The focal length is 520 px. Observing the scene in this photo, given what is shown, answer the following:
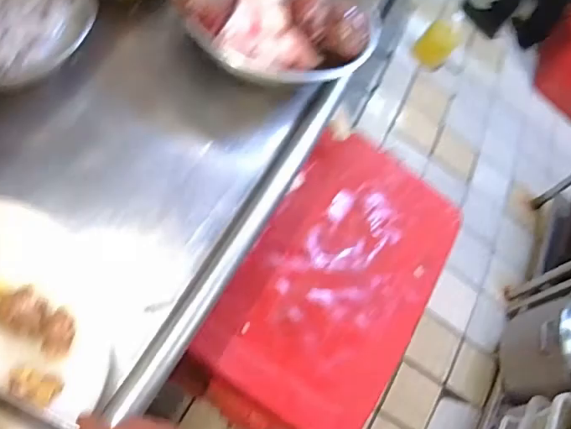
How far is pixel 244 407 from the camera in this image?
100.1cm

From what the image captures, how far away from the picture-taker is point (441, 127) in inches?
85.71

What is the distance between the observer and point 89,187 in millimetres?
780

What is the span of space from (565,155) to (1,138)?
2439 millimetres

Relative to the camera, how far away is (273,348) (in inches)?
39.01

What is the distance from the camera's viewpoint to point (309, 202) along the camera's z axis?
45.32 inches

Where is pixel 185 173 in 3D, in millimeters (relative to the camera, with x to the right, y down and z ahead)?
(-163, -68, 836)

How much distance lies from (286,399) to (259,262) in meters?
0.29

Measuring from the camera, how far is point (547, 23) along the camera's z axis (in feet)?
7.70

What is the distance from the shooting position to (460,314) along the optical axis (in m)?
1.80

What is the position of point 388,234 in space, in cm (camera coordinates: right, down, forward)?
(23.8, 4.3, 118.0)

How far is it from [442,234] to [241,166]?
60.4 centimetres

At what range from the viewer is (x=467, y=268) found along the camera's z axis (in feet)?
6.08

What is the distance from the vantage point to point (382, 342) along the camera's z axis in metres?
1.05

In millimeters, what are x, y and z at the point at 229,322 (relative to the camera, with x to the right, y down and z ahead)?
(-107, 211, 998)
